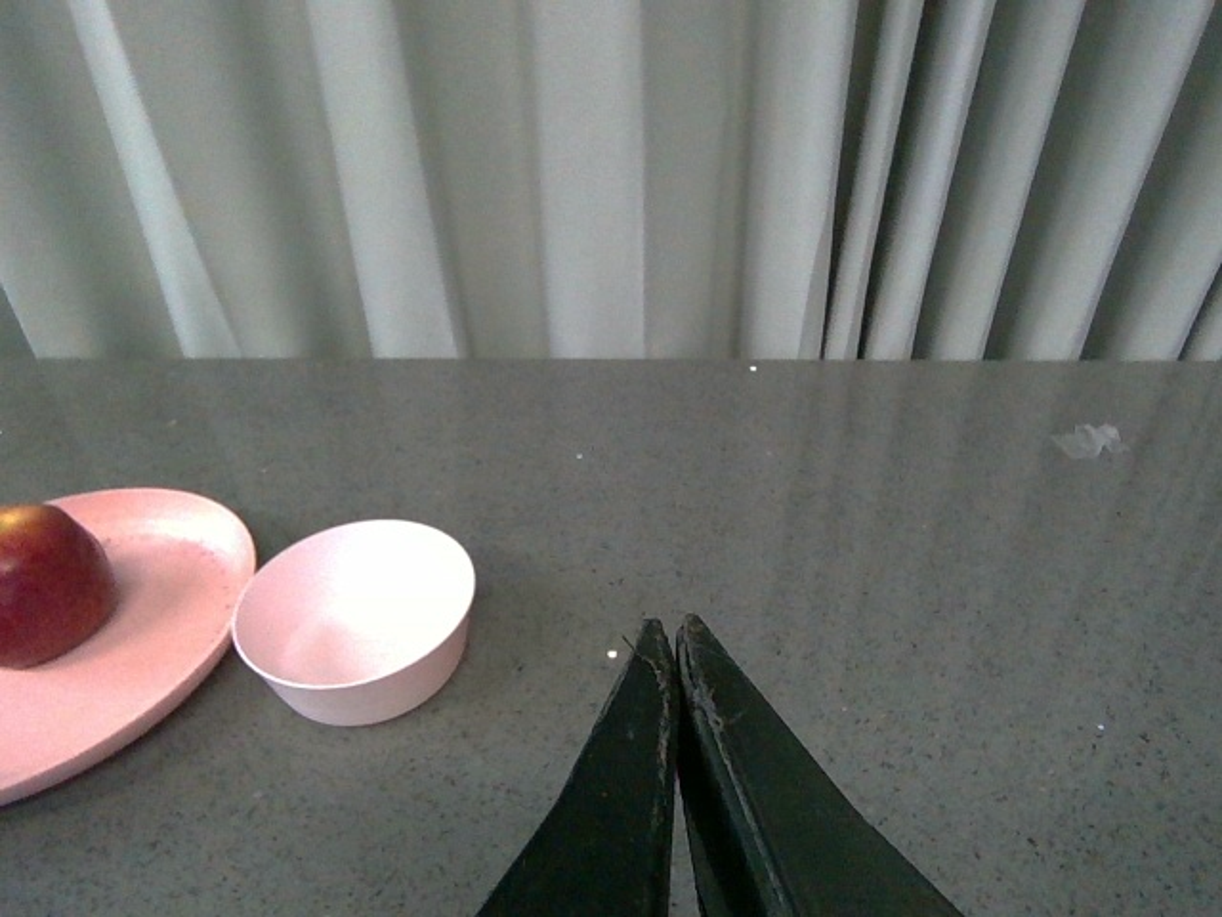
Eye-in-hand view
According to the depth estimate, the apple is thirty-nine centimetres from the camera.
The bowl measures twelve centimetres across.
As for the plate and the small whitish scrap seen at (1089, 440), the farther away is the small whitish scrap.
